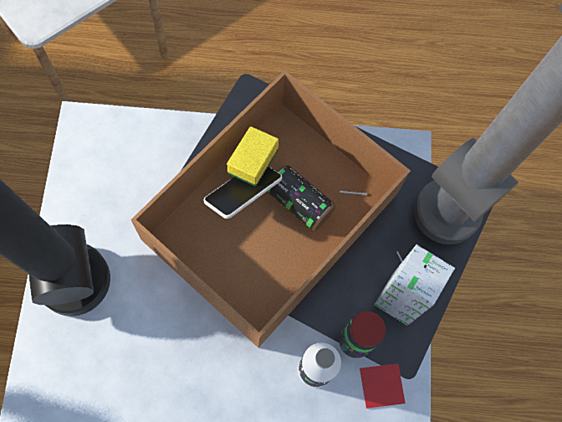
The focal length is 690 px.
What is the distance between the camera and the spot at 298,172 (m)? 1.35 metres.
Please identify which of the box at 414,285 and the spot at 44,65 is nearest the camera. The box at 414,285.
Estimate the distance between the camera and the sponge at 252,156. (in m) 1.24 metres.
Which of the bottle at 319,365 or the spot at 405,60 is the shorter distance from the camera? The bottle at 319,365.
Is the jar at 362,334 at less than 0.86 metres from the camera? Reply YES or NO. NO.
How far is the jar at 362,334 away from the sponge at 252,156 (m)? 0.37 metres.
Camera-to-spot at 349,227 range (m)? 1.32 metres.
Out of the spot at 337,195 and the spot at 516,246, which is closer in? The spot at 337,195.
